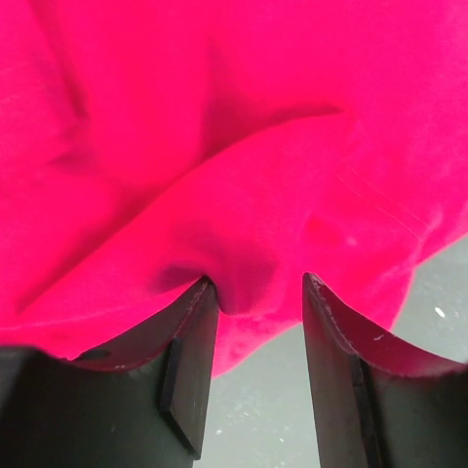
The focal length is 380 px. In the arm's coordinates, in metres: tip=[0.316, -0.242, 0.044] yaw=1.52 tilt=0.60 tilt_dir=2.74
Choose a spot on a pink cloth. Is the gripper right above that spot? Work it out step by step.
Pink cloth: at (136, 148)
Spot straight below the gripper: (256, 279)
Gap right in the picture ≈ -0.044 m
Gap up in the picture ≈ 0.051 m
Picture right, in the arm's axes = (cos(yaw), sin(yaw)) = (cos(1.52), sin(1.52)) = (0.051, 0.999)
Picture up, in the arm's axes = (-sin(yaw), cos(yaw)) = (-0.999, 0.051)
Move = gap right · picture right + gap up · picture up = -0.044 · (0.051, 0.999) + 0.051 · (-0.999, 0.051) = (-0.053, -0.041) m
Goal = tip + move = (0.316, -0.242) + (-0.053, -0.041) = (0.263, -0.283) m
Distance to move = √((-0.053)² + (-0.041)²) = 0.067 m
Lined up (within 0.02 m)? 0.067 ≥ 0.02, so no
